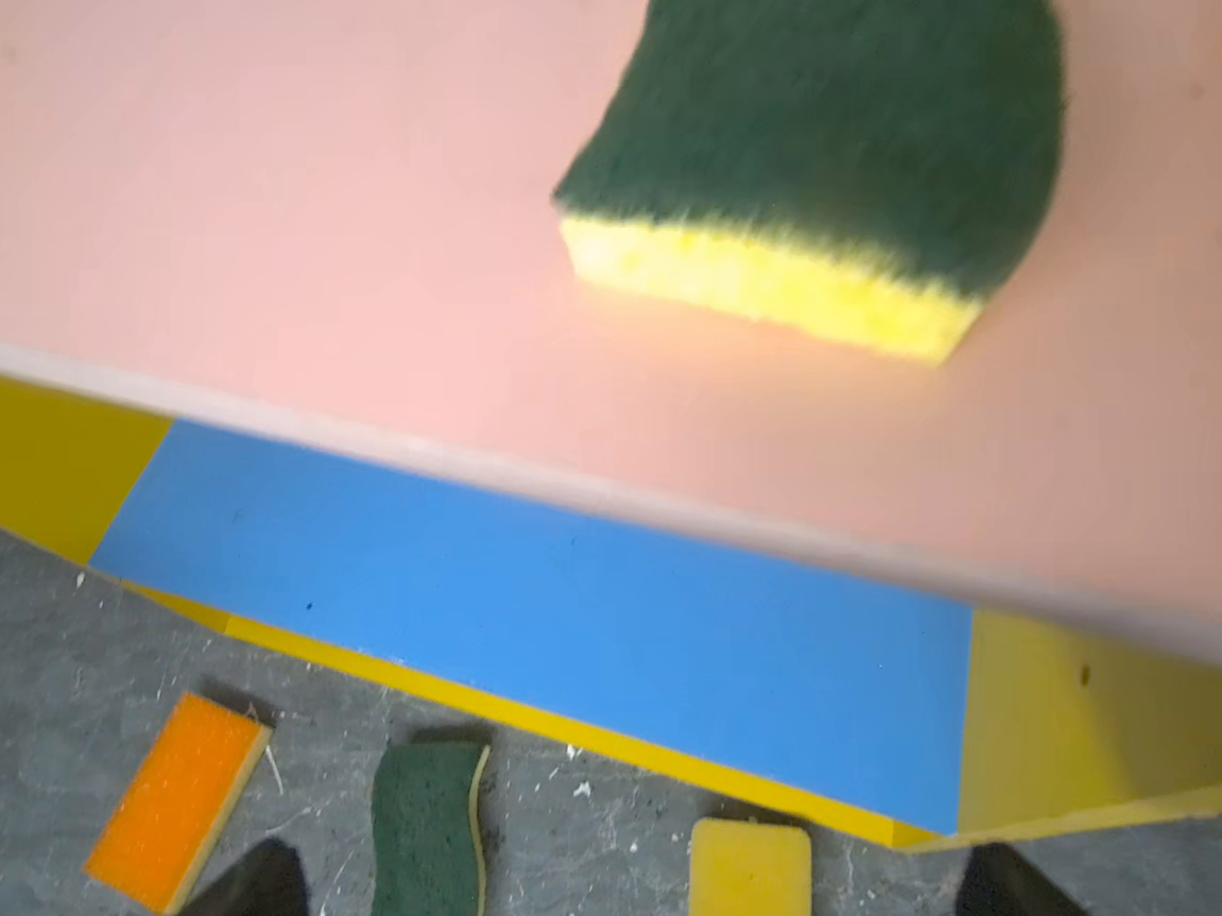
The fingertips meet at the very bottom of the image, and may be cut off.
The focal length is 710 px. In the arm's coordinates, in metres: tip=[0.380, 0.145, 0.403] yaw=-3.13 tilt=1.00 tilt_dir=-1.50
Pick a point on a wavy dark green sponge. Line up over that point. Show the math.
Wavy dark green sponge: at (811, 175)
Going straight down, the gripper lands at: (703, 909)
Gap right in the picture ≈ 0.026 m
Gap up in the picture ≈ 0.080 m
Picture right, in the arm's axes = (cos(yaw), sin(yaw)) = (cos(-3.13), sin(-3.13)) = (-1.000, -0.012)
Picture up, in the arm's axes = (-sin(yaw), cos(yaw)) = (0.012, -1.000)
Move = gap right × picture right + gap up × picture up = 0.026 × (-1.000, -0.012) + 0.080 × (0.012, -1.000) = (-0.025, -0.080) m
New position = tip + move = (0.380, 0.145) + (-0.025, -0.080) = (0.355, 0.065) m
Length of the move = √((-0.025)² + (-0.080)²) = 0.084 m
Lined up before the move (within 0.02 m)? 0.084 ≥ 0.02, so no
